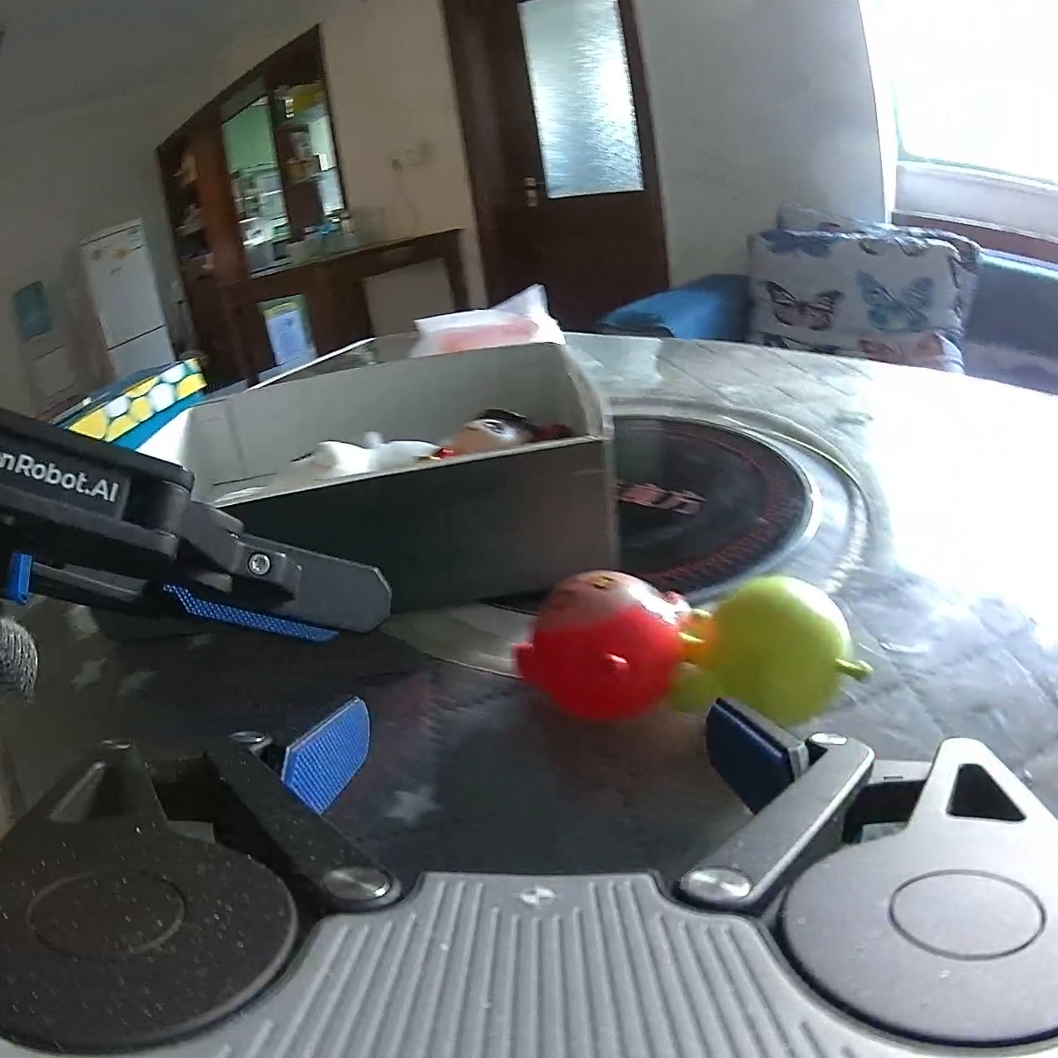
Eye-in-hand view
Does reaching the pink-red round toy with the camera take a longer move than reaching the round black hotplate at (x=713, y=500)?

no

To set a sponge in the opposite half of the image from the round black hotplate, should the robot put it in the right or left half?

left

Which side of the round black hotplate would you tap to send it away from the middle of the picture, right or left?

left

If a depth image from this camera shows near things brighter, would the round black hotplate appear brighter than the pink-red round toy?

no

